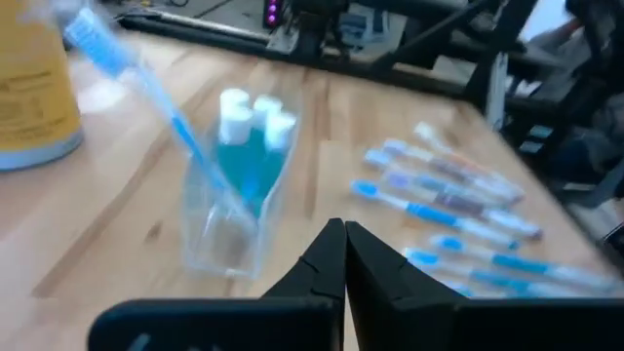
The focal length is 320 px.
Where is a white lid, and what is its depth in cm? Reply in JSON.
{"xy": [280, 120], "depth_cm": 29.3}
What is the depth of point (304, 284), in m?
0.06
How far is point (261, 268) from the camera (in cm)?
29.0
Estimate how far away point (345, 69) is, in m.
0.69
